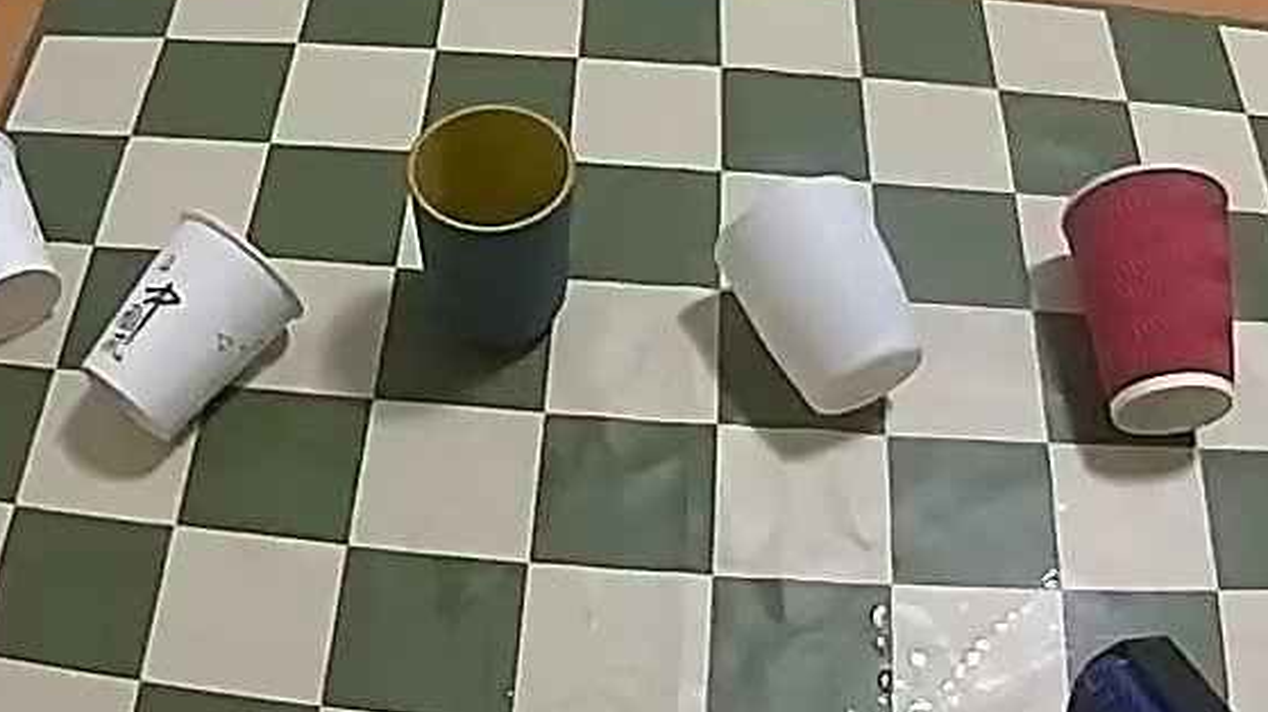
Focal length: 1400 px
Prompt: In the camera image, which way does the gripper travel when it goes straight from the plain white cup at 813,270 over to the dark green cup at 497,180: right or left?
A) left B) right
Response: A

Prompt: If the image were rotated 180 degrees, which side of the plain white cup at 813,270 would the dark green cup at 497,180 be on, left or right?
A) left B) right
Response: B

